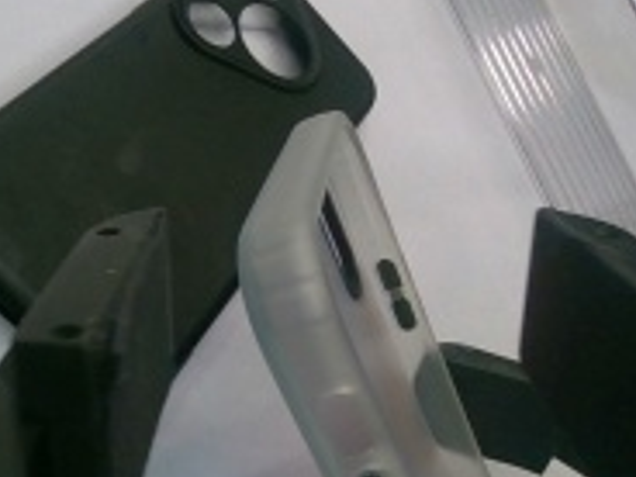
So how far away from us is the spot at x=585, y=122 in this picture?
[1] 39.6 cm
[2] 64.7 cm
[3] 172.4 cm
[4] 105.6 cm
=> [1] 39.6 cm
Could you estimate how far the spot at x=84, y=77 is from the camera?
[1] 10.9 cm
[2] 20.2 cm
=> [2] 20.2 cm
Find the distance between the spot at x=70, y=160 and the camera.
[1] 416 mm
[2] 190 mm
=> [2] 190 mm
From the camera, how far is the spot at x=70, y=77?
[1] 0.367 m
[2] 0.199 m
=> [2] 0.199 m
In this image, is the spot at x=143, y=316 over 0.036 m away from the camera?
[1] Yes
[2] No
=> [1] Yes
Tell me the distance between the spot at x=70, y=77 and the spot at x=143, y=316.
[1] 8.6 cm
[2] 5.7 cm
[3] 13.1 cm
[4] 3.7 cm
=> [3] 13.1 cm
